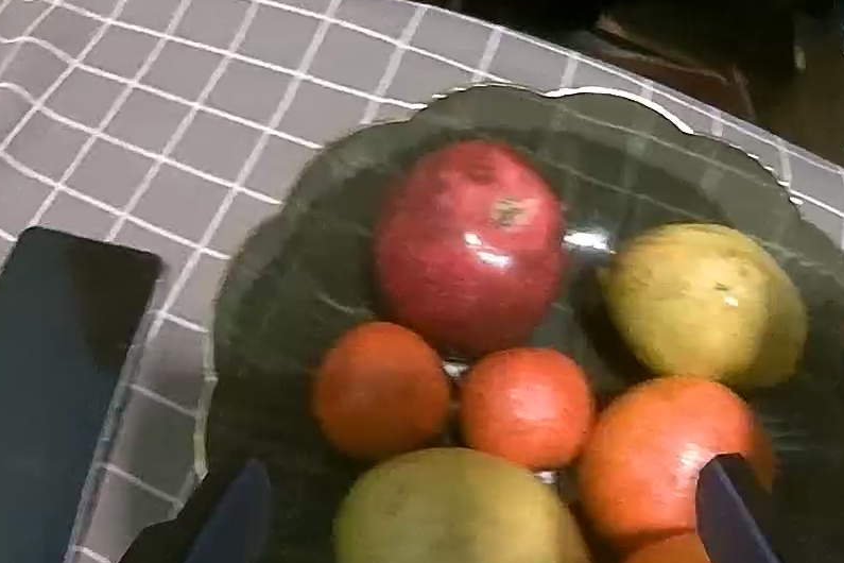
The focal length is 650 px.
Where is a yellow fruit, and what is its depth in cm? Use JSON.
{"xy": [462, 561], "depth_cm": 15.3}
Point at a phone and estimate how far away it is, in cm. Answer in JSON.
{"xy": [32, 403], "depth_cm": 19.7}
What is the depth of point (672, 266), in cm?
21.9
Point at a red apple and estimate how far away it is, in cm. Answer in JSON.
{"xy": [468, 231], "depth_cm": 20.7}
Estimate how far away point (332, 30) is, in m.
0.298
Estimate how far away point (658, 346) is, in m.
0.222
